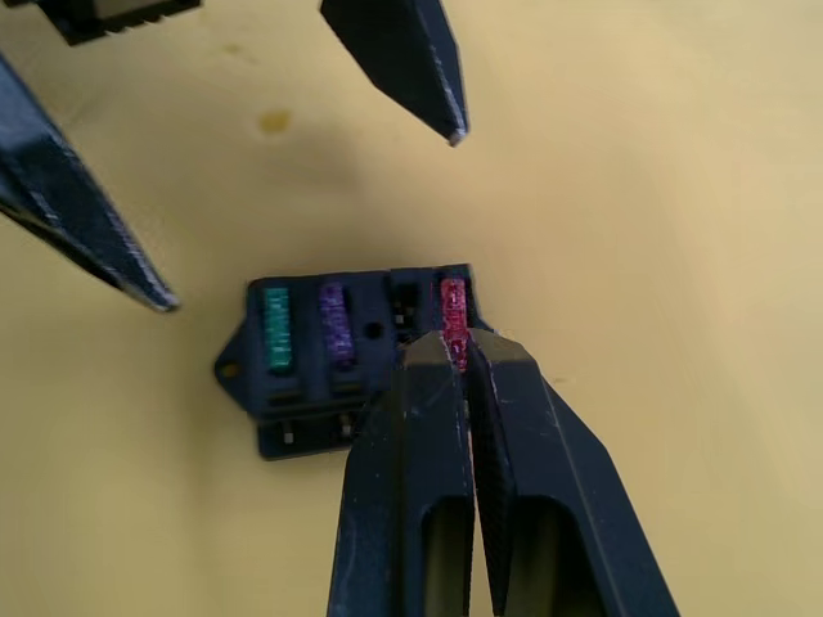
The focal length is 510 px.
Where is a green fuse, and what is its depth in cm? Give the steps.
Position in the image: (275, 298)
Edge pixels: (275, 288), (279, 371)
Size in pixels = √((279 - 275)² + (371 - 288)²) = 83 px
True size ≈ 2.2 cm
Distance = focal length × true size / size in pixels = 510 × 2.2 / 83 = 13.5 cm
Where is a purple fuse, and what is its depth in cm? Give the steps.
Position in the image: (332, 302)
Edge pixels: (330, 284), (343, 367)
Size in pixels = √((343 - 330)² + (367 - 284)²) = 84 px
True size ≈ 2.2 cm
Distance = focal length × true size / size in pixels = 510 × 2.2 / 84 = 13.4 cm
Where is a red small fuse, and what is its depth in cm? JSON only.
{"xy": [455, 301], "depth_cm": 11.5}
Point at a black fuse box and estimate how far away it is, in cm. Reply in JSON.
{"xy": [304, 404], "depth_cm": 12.3}
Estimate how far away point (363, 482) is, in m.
0.062
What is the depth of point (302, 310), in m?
0.132
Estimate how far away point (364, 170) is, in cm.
17.0
